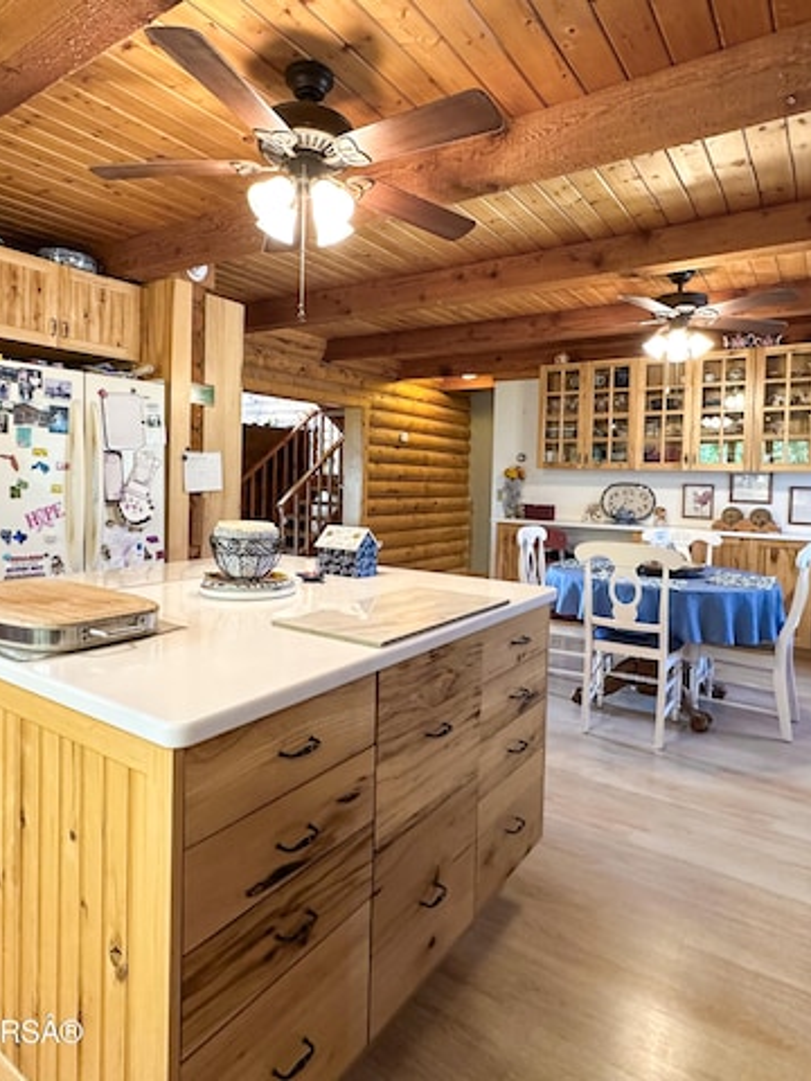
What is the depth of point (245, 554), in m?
1.878
